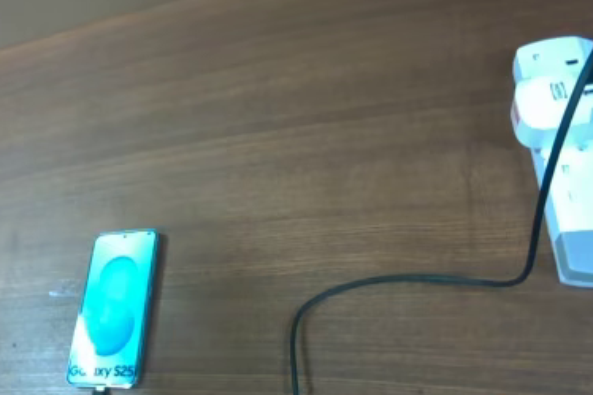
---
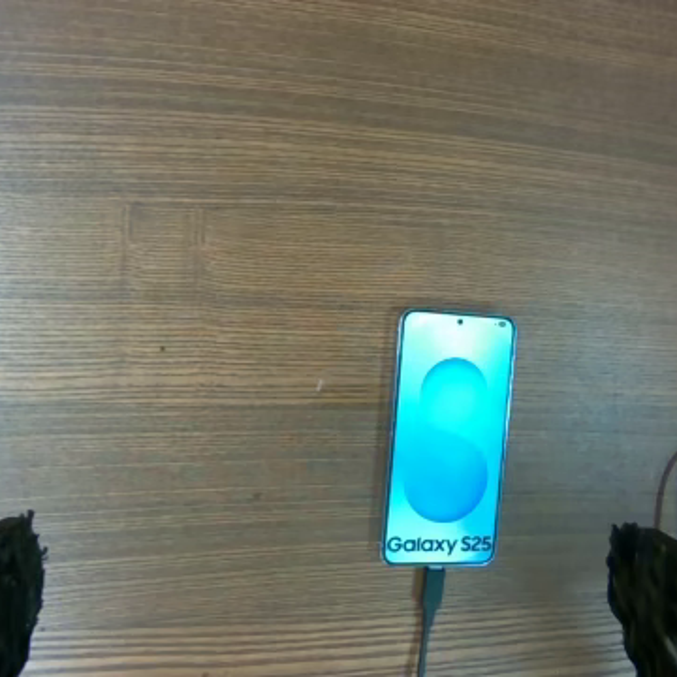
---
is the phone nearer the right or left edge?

right

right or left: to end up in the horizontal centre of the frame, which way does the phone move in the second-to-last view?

right

